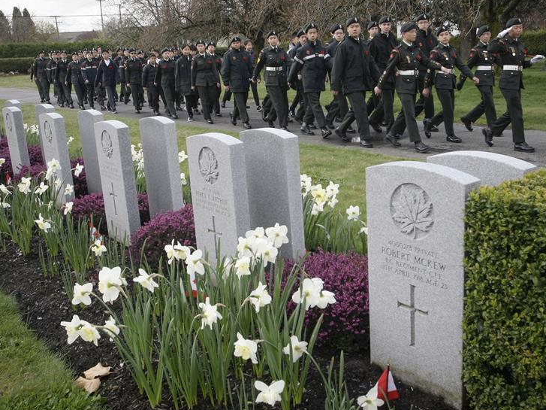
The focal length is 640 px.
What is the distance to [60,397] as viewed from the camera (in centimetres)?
356

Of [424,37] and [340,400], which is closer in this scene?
[340,400]

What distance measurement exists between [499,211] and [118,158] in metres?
4.33

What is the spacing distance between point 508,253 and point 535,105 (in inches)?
530

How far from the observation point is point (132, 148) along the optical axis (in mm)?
7353

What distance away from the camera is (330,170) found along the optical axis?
8745 millimetres

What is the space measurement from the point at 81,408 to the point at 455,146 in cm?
814

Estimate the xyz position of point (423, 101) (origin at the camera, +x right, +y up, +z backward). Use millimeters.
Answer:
(2551, 1752, -10887)

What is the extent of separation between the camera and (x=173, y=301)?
349cm

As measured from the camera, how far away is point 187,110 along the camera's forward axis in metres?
16.8

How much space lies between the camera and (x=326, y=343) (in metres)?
3.89

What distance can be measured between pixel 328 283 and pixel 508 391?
1.39 metres

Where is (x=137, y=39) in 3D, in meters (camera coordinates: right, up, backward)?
(-7.17, 8.71, -33.77)

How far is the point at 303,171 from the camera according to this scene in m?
8.80

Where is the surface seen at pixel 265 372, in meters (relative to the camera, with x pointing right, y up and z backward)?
(-0.04, -0.90, -3.46)

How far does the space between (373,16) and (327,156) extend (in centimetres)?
541

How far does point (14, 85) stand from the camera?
1331 inches

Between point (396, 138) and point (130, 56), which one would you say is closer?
point (396, 138)

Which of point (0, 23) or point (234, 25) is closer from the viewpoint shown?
point (234, 25)

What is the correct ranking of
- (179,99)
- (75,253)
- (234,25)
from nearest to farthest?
(75,253) < (179,99) < (234,25)

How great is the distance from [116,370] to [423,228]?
203 cm

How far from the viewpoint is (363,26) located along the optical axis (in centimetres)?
1673

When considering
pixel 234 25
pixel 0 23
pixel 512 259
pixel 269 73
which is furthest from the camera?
pixel 0 23
